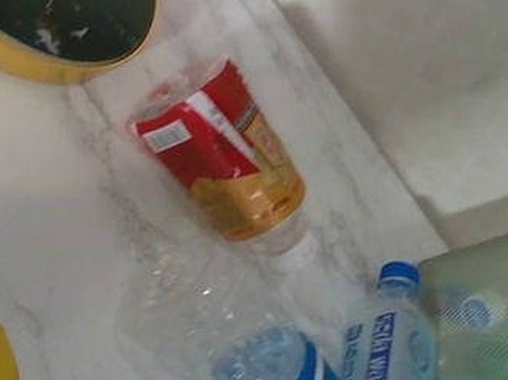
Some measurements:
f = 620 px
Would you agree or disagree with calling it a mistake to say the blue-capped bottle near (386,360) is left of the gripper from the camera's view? agree
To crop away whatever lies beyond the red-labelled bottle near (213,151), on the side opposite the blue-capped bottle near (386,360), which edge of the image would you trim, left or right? left
